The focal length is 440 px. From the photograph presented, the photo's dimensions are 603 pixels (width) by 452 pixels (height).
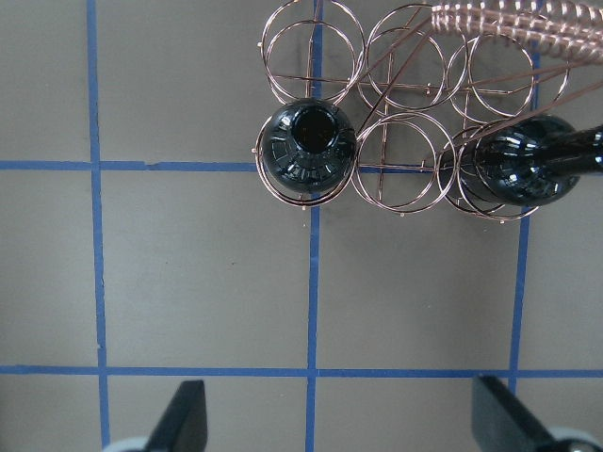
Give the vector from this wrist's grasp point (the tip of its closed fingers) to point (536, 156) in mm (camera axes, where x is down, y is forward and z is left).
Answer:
(-106, 141, -148)

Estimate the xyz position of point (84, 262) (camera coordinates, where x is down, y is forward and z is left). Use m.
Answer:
(0.044, 0.494, 0.253)

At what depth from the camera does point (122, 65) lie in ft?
1.54

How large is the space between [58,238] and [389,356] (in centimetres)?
40.3

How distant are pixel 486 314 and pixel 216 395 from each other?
331 mm

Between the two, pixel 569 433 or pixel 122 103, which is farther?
pixel 569 433

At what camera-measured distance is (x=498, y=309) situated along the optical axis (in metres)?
0.51

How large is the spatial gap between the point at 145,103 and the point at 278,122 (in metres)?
0.23

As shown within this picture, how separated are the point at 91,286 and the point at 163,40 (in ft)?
0.94

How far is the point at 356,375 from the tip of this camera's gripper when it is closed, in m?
0.38

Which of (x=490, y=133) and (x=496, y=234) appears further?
(x=496, y=234)

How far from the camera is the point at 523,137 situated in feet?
1.02

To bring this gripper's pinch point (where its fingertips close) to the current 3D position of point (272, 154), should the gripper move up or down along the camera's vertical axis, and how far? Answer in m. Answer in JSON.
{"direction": "up", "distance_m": 0.110}

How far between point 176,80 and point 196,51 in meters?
0.04

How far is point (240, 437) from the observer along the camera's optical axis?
52.2 cm

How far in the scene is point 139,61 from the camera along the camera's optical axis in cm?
46.9

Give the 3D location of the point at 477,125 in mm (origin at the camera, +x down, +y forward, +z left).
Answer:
(-107, 479, -188)

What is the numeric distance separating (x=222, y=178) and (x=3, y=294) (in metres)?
0.29

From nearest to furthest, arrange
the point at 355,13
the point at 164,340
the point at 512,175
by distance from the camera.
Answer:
the point at 512,175 < the point at 355,13 < the point at 164,340

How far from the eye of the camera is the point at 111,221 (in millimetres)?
489

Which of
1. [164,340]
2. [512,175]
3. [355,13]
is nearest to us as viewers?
[512,175]

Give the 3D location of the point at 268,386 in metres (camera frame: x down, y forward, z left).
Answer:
(0.193, 0.514, 0.046)

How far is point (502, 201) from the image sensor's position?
1.142ft

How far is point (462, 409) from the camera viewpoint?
52.0 cm

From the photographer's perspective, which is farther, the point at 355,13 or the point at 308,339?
the point at 308,339

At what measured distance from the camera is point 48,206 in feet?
1.59

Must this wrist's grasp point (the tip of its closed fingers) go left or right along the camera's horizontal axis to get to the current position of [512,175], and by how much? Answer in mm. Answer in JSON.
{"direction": "right", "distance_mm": 140}
